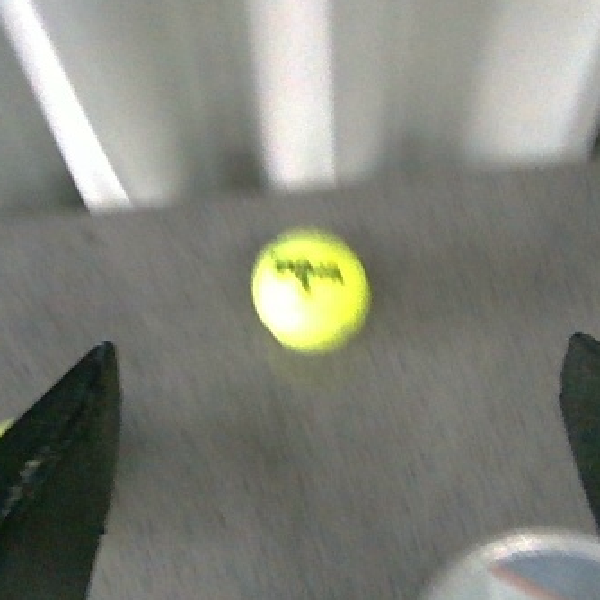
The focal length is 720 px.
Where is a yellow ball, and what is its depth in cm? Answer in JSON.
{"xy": [308, 286], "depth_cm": 42.4}
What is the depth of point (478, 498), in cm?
39.6
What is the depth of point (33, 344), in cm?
48.0
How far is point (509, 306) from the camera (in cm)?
47.4
